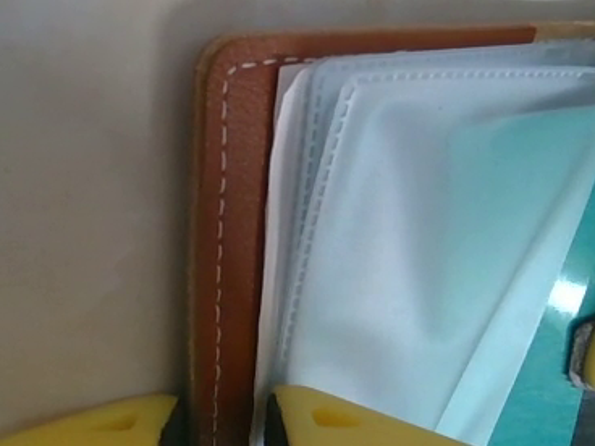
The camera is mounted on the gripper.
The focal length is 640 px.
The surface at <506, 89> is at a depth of 9.2cm.
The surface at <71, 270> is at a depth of 7.3cm.
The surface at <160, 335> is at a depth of 8.5cm.
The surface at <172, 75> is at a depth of 7.1cm.
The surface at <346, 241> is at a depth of 9.0cm.
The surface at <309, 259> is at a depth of 8.8cm.
